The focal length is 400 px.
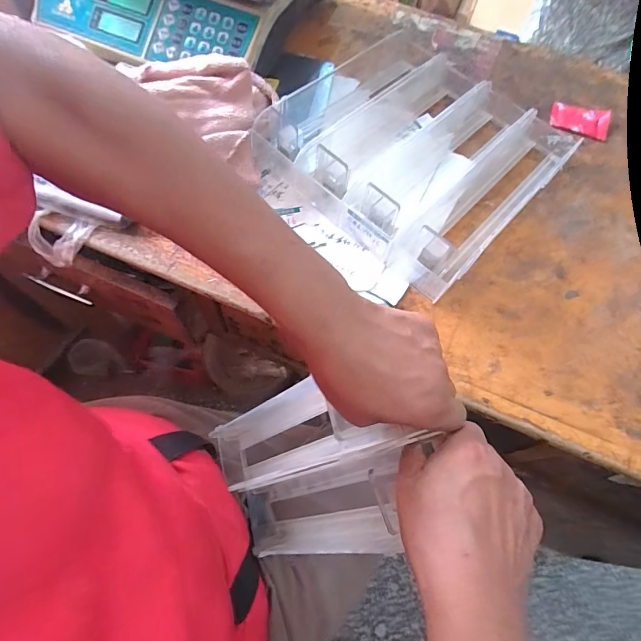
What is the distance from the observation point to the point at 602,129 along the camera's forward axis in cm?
53.9

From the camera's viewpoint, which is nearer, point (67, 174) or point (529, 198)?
point (67, 174)

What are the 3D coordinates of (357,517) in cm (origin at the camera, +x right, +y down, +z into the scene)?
(3.3, 17.3, 34.7)

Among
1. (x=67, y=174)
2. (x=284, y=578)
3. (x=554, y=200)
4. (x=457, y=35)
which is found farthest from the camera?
(x=457, y=35)

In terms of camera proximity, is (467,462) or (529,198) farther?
(529,198)

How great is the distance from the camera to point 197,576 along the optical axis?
277 millimetres

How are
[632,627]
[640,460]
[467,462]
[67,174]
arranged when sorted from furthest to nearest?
[632,627], [640,460], [467,462], [67,174]

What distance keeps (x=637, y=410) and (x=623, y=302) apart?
11.7cm

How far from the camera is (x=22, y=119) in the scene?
178 mm

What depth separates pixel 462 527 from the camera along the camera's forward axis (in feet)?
0.675

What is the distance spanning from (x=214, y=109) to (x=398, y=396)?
0.349m

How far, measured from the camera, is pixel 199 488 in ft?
1.192

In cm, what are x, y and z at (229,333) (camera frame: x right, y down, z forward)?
(-12.1, 1.7, 52.6)

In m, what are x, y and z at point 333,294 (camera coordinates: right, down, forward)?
(0.007, -0.015, 0.226)

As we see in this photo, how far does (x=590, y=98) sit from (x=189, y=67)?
56.2 cm

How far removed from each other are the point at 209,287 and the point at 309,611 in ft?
1.104

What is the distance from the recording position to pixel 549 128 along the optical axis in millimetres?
524

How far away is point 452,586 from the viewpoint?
0.191 meters

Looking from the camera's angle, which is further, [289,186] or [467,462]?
[289,186]

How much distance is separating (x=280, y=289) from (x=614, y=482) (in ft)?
1.429

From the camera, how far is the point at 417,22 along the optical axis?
0.639 m

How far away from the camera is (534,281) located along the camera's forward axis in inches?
16.33

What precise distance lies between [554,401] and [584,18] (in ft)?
6.116
